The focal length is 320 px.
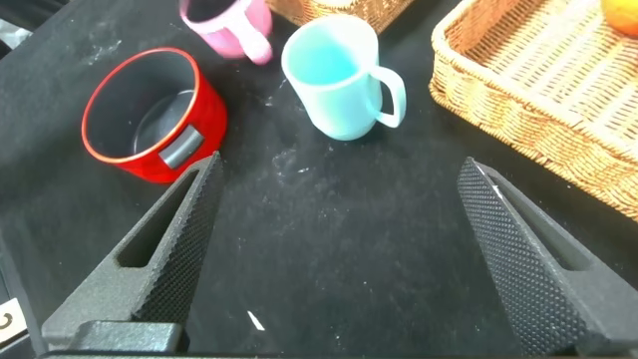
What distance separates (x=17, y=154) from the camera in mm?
473

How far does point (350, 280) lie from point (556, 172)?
0.195 meters

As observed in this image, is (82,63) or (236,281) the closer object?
(236,281)

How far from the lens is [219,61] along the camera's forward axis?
435mm

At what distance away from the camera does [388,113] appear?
1.099ft

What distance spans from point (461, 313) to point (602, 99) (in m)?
0.223

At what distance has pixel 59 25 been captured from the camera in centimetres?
58.0

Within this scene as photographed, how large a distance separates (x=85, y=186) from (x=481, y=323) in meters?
0.466

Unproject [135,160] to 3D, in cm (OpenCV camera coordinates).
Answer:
(-17.9, -2.2, 31.7)

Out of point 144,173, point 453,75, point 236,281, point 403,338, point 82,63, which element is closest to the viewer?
point 403,338

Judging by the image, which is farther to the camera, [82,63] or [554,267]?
[82,63]

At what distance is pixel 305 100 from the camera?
27.5 centimetres

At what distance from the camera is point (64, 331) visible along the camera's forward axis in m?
0.064

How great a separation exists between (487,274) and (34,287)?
48.2 cm

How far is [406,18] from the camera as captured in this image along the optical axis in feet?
1.240

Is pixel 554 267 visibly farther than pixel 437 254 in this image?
No

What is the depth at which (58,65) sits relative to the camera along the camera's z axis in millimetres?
532

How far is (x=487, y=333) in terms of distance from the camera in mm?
241

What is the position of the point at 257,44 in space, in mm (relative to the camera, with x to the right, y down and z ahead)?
(-65, -151, 353)

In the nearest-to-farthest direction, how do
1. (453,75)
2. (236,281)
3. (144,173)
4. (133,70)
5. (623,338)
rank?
1. (623,338)
2. (453,75)
3. (236,281)
4. (144,173)
5. (133,70)

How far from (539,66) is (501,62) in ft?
0.108

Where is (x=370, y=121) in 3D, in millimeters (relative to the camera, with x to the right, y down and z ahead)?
(50, -58, 304)

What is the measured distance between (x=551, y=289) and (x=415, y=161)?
0.243 m
